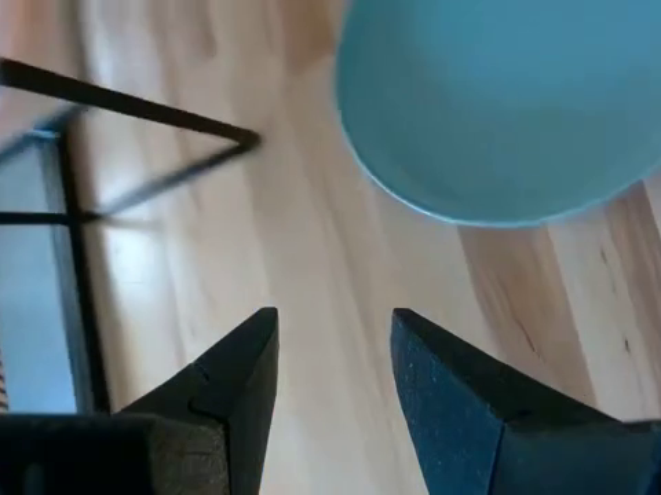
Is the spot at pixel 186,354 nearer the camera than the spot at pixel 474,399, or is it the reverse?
The spot at pixel 474,399

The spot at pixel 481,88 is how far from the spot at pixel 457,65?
0.02 m

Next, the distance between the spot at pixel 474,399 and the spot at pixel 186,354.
0.32 m

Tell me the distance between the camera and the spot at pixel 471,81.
0.26 m

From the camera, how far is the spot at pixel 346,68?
0.27 m

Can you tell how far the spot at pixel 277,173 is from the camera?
0.31 m

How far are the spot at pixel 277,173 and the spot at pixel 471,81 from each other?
0.14 m

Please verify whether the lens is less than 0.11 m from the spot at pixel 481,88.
No

